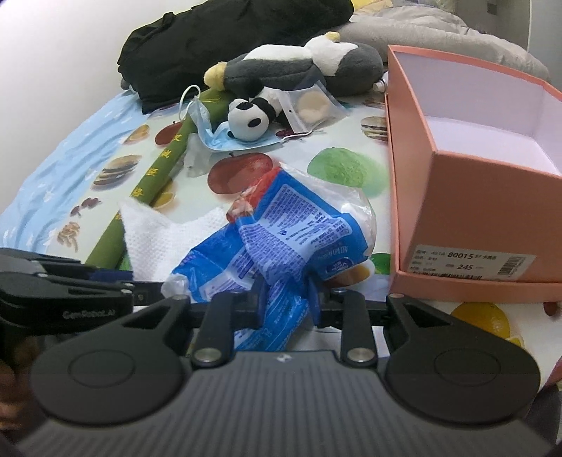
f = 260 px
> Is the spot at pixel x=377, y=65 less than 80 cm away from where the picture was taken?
Yes
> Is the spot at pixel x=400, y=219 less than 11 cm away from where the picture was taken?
No
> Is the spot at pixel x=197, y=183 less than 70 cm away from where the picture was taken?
Yes
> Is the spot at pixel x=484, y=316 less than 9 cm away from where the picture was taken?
No
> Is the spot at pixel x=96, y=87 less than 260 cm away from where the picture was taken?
Yes
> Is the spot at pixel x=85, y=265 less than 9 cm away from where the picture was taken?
No
